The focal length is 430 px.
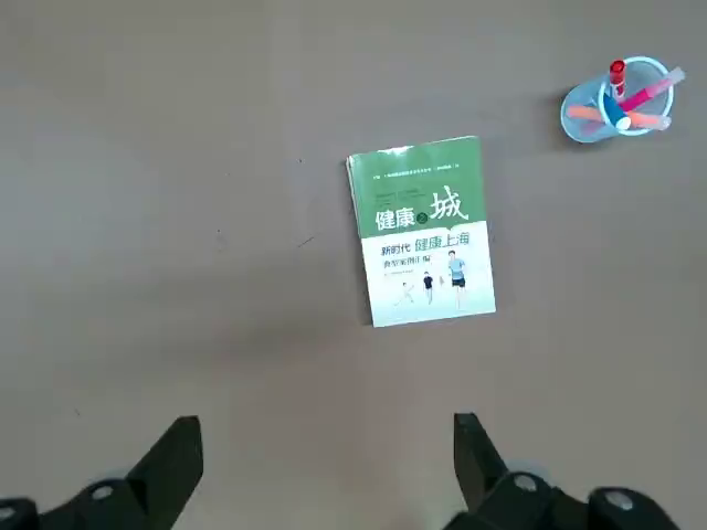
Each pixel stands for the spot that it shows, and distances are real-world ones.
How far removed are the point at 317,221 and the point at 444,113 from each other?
23.5 centimetres

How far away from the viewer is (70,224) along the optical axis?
24.27 inches

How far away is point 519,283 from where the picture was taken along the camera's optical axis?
0.637 meters

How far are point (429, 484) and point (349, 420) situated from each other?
170 mm

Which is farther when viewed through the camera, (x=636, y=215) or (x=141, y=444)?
(x=141, y=444)

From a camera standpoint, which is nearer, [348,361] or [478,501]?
[478,501]

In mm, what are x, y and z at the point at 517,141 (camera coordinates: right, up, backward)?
(231, 178, -607)

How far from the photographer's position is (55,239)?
0.619 metres

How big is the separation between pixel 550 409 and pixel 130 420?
657mm

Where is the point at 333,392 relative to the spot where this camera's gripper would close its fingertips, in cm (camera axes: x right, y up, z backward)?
(-2.5, -13.9, -50.4)

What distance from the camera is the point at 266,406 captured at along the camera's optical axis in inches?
26.06

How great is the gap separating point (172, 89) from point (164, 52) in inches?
1.98

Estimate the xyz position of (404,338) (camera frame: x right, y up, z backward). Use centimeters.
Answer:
(7.5, -10.8, -64.7)

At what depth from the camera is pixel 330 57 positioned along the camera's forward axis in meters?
0.587

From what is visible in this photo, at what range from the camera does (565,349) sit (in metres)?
0.654

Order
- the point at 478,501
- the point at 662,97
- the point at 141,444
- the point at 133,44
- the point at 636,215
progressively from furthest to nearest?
1. the point at 141,444
2. the point at 636,215
3. the point at 133,44
4. the point at 662,97
5. the point at 478,501

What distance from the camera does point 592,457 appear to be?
0.681m

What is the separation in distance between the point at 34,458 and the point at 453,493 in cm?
66.7

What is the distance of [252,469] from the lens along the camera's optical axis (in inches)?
26.66

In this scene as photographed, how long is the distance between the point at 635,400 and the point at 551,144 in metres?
0.422

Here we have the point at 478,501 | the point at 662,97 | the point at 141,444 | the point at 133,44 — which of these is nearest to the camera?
the point at 478,501

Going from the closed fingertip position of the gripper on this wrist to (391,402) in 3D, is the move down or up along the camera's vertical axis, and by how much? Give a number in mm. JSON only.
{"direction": "down", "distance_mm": 156}

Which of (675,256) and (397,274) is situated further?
(675,256)

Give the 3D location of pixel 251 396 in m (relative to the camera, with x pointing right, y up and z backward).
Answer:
(-0.160, -0.201, -0.659)

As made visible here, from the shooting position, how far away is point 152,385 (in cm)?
65.5

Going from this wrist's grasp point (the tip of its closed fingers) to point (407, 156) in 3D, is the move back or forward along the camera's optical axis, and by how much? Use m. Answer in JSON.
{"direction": "forward", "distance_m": 0.410}

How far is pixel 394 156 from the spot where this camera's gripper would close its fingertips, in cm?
46.1
